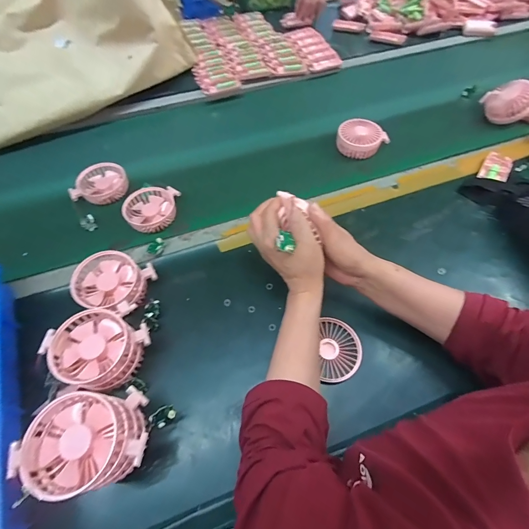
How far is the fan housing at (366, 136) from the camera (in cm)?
63.9
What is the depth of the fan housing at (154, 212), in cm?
56.8
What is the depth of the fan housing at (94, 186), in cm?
60.5
